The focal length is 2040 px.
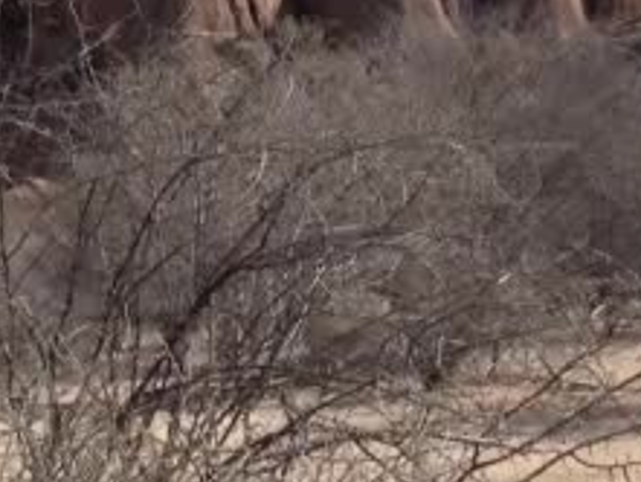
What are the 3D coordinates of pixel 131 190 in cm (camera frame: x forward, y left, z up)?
(586, 54, 15)

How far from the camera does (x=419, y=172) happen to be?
6.13 m

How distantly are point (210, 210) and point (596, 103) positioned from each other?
24434 mm

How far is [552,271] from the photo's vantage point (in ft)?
22.0

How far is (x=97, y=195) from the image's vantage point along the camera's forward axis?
228 inches

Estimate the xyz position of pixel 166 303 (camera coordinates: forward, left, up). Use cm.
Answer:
(543, 41, -17)

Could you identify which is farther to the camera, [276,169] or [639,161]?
[639,161]

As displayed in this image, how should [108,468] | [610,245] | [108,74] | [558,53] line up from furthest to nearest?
[558,53], [610,245], [108,74], [108,468]

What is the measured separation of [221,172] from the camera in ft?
17.8

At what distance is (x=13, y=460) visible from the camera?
5016mm

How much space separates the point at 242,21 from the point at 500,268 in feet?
118

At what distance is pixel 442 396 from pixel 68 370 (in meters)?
1.00

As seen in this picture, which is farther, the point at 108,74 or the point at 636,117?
the point at 636,117

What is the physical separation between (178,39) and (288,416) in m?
3.86

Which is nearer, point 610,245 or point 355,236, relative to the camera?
point 355,236

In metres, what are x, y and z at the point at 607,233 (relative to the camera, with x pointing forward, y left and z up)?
(24.61, -3.43, 0.09)

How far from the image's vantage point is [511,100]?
30202 millimetres

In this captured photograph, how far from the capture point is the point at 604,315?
615 cm

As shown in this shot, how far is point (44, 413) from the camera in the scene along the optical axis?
195 inches

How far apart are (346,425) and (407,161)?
3.89 feet

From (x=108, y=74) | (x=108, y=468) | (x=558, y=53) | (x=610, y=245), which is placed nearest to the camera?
(x=108, y=468)

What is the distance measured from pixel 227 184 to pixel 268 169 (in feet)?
0.39

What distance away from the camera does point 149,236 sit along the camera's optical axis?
5.40 metres
